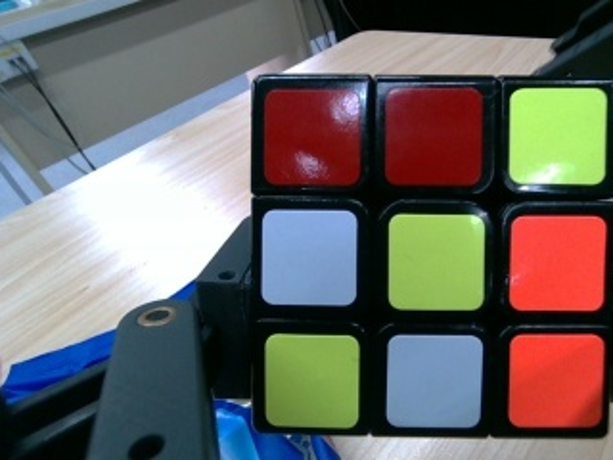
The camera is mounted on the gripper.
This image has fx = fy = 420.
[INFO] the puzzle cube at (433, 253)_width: 2.4 in
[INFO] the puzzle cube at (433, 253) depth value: 2.7 in
